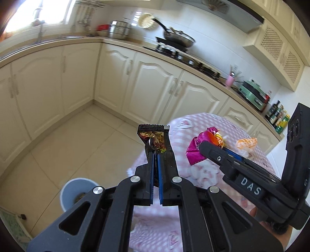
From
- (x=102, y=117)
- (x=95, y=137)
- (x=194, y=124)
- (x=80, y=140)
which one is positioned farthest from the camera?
(x=102, y=117)

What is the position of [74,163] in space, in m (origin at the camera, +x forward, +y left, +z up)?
(0.751, 0.628, -0.290)

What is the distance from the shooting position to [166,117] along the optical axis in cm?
108.2

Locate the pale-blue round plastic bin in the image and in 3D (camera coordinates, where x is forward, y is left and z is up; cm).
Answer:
(77, 191), at (52.5, 45.8, -38.5)

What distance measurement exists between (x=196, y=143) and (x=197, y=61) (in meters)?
1.107

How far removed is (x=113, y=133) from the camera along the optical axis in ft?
3.681

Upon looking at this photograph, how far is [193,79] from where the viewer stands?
81.8cm

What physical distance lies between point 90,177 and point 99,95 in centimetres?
89.1

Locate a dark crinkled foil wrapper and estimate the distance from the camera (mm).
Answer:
(155, 138), 146 mm

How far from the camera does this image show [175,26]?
1.035 metres

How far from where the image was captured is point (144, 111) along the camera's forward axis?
3.706 feet

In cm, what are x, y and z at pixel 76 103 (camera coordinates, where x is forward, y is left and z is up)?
(102.3, 80.8, 23.2)

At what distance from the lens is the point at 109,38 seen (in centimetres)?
101.7

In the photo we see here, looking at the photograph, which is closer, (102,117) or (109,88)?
(109,88)

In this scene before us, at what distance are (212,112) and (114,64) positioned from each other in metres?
0.962

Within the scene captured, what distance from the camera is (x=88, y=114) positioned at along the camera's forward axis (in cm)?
117.5

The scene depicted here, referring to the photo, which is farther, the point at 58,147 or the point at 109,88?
the point at 109,88

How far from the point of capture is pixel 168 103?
39.31 inches

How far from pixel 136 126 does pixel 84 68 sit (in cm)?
80.4
